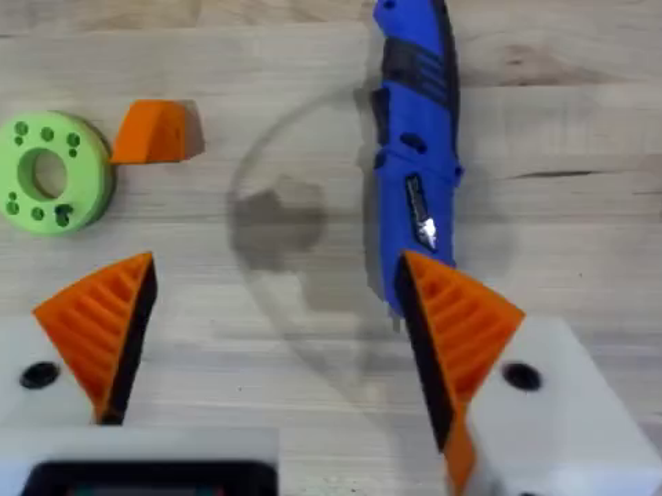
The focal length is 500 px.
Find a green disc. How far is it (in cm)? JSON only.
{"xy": [43, 131], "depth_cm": 35.5}
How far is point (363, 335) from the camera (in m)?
0.38
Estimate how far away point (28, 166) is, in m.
0.37
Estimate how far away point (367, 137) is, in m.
0.35
